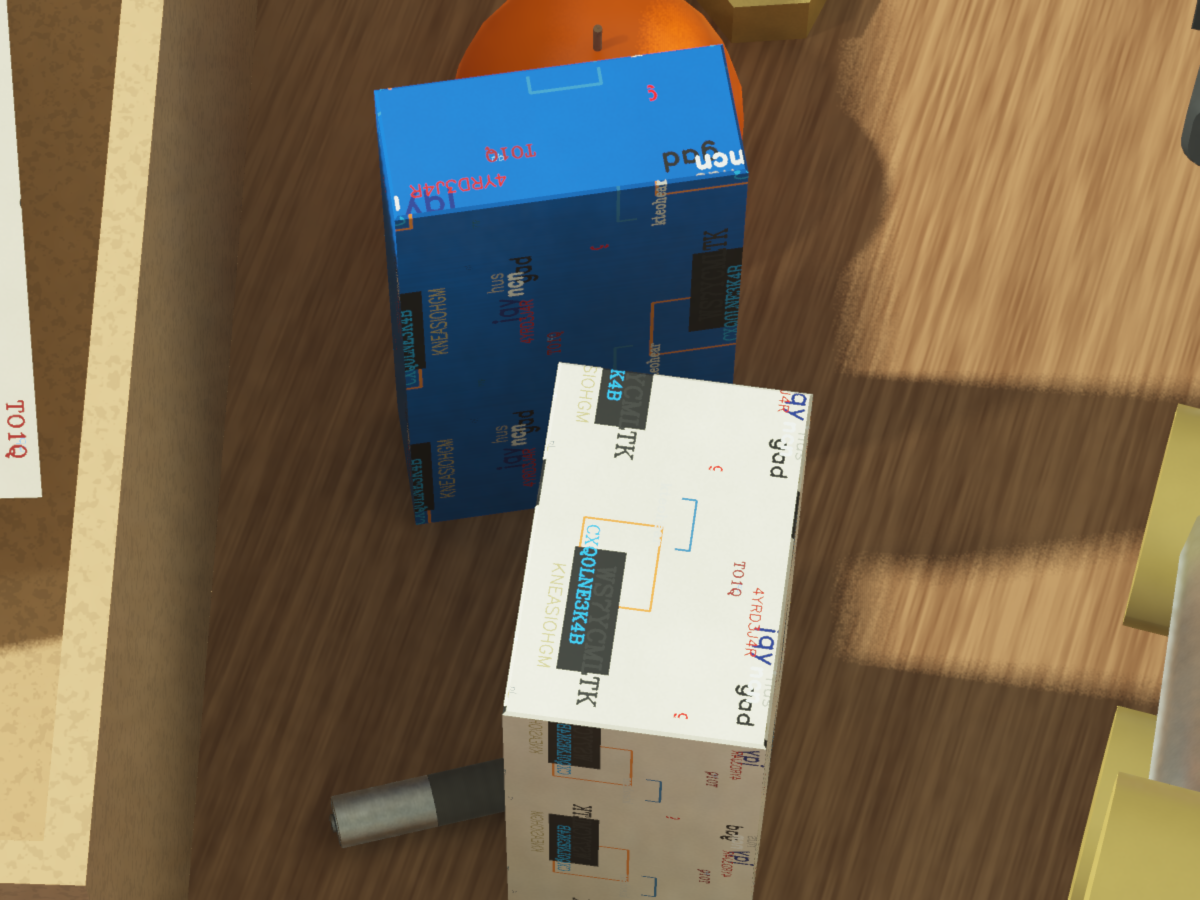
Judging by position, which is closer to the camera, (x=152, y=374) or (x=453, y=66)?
(x=152, y=374)

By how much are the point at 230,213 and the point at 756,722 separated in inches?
11.20

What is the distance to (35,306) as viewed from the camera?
1.287m

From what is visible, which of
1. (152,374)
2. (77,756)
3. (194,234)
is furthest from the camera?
(194,234)

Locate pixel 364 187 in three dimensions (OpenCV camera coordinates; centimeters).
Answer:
(-6.9, -7.6, 130.9)

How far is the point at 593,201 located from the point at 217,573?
0.664ft

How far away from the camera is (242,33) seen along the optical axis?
1290 mm

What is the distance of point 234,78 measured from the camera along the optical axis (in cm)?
127.0

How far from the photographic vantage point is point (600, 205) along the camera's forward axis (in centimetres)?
111.2

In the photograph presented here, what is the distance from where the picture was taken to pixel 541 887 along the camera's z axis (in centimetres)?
116.4

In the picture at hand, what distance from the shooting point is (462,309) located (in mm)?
1150

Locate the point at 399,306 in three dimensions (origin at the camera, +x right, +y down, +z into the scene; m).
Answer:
(-0.051, -0.037, 1.151)

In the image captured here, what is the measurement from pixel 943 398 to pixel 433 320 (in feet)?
0.625

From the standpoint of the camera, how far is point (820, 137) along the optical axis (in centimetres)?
131.7

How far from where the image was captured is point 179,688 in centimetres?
117.1

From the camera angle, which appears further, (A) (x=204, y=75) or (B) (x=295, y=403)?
(B) (x=295, y=403)

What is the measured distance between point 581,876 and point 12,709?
0.589 feet
